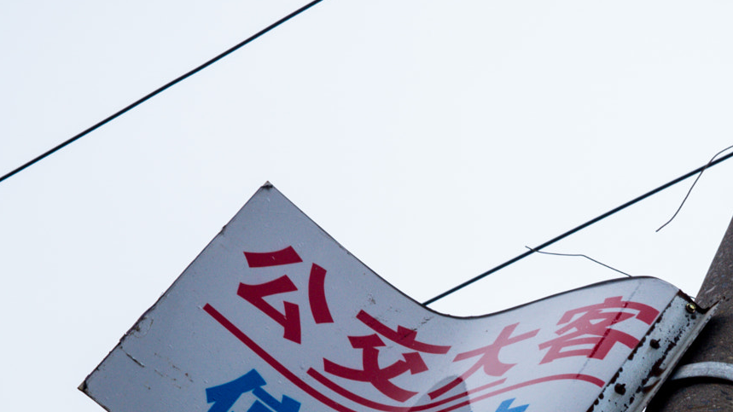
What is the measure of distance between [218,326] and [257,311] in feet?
0.40

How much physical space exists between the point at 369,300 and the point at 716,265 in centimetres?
108

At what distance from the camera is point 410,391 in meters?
3.18

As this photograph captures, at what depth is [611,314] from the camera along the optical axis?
2.87 metres

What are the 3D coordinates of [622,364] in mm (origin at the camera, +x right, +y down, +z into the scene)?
(591, 367, 2620)

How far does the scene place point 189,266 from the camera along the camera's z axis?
347cm

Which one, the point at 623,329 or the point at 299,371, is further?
the point at 299,371

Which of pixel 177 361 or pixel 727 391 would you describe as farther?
pixel 177 361

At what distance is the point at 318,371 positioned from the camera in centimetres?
329

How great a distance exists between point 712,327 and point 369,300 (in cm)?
117

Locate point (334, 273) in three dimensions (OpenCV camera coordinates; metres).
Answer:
(-0.10, 0.21, 3.59)

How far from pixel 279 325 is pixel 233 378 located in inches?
8.6

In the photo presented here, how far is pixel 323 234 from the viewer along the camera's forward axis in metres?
3.66

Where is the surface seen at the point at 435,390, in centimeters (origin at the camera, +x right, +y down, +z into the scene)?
(19, 50, 312)

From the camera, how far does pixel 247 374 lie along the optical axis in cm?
329

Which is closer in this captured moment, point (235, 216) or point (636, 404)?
point (636, 404)

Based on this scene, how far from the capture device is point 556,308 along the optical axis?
3.13 metres

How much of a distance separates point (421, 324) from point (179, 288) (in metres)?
0.72

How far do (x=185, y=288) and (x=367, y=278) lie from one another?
551 mm

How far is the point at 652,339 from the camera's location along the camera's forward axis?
2.64 meters

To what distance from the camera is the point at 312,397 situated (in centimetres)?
321
